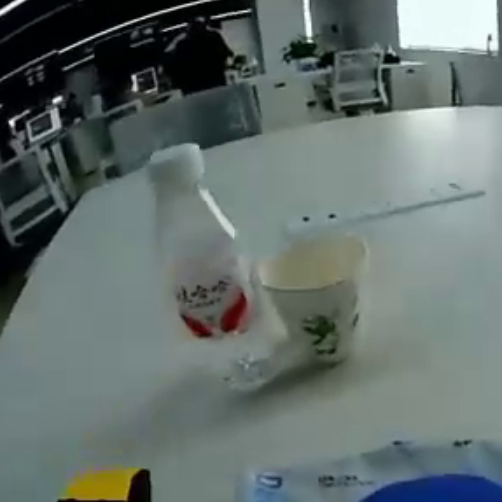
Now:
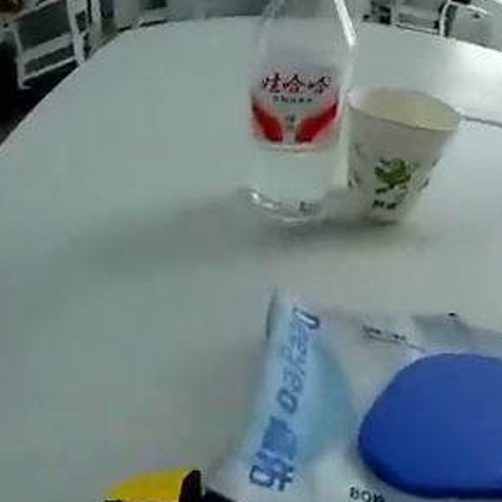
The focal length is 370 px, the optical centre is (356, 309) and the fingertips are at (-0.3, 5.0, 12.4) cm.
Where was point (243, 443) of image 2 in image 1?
out of view
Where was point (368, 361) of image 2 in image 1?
out of view
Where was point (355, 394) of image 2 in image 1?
out of view
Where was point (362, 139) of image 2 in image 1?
[284, 305]
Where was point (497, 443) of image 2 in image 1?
out of view
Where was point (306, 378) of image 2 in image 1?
out of view
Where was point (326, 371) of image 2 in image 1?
out of view
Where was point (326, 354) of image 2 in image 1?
out of view
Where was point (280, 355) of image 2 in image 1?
out of view
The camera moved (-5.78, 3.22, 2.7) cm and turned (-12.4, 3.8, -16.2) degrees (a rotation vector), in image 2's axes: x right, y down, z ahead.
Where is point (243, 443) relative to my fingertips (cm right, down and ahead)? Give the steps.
In image 1: out of view, so can't triangulate
Estimated depth ≈ 11.7 cm
Right of the camera ≈ -3.9 cm
Down from the camera ≈ 4.6 cm
From the fingertips = (right, down, depth) - fingertips = (-3.9, 4.6, 11.7) - (-0.3, 5.0, 12.4) = (-3.6, -0.4, -0.7) cm
Between the fingers? maybe
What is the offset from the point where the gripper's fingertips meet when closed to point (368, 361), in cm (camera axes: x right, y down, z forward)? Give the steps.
In image 1: out of view, so can't triangulate
Estimated depth ≈ 16.8 cm
Right of the camera = (x - centre x) × depth / focal length = (368 - 356) × 16.8 / 370 = 0.5 cm
Down from the camera = (y - centre y) × depth / focal length = (361 - 309) × 16.8 / 370 = 2.4 cm
From the fingertips = (right, down, depth) - fingertips = (0.5, 2.4, 16.8) - (-0.3, 5.0, 12.4) = (0.8, -2.6, 4.4) cm
Between the fingers? no
